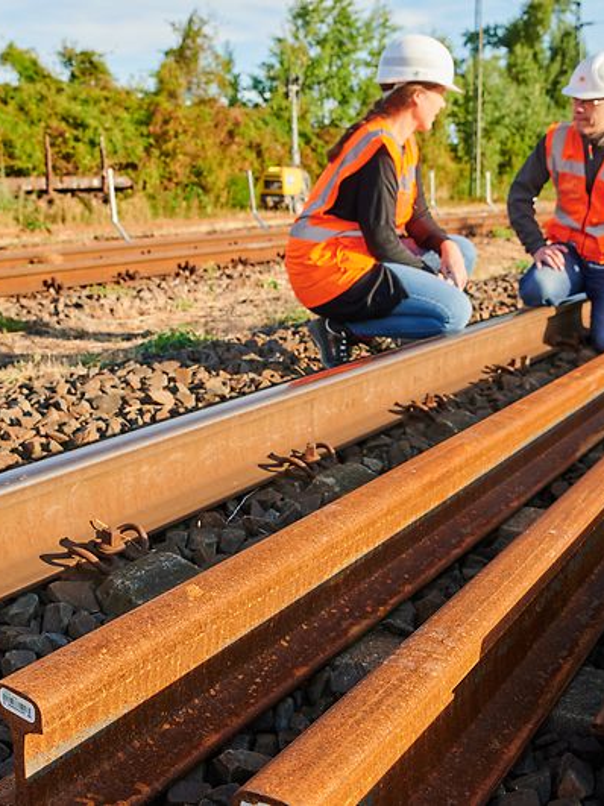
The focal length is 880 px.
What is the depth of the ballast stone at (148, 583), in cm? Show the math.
Endpoints: (101, 612), (192, 562)
Actual span ≈ 27.4 cm
Span in the image = √((192 − 101)² + (612 − 562)²) = 104 px
Depth = focal length × actual span / span in the image = 880 × 27.4 / 104 = 231.8 cm
